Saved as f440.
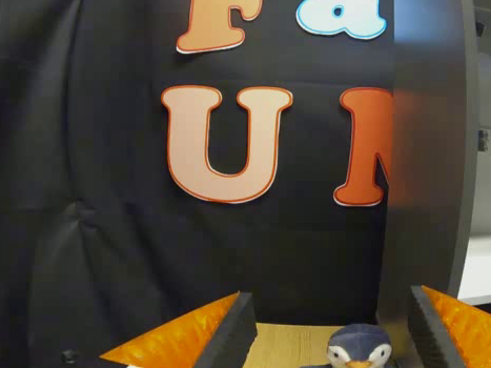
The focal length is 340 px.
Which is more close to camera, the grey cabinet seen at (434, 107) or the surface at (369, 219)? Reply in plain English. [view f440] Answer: Pretty sure it's the grey cabinet seen at (434, 107).
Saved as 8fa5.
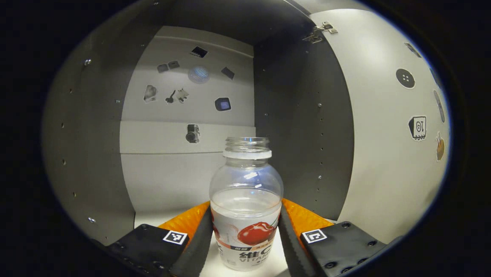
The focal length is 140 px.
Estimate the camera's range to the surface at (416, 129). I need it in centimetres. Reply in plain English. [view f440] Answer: Approximately 44.1 cm.
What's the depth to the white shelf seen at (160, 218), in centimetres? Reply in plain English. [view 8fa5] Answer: It's 20.6 cm away.
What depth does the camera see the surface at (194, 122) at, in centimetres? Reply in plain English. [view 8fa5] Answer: It's roughly 27.6 cm from the lens.
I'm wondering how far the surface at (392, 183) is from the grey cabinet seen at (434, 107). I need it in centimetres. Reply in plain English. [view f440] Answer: I get 25.7 cm.
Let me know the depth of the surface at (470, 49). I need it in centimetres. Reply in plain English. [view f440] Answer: Looks like 25.5 cm.
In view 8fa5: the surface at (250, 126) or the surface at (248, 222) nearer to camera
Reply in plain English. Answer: The surface at (248, 222) is closest.
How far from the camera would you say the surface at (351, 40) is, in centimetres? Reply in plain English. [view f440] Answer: Approximately 69.3 cm.
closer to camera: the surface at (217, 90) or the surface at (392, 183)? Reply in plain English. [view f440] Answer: Closer: the surface at (392, 183)
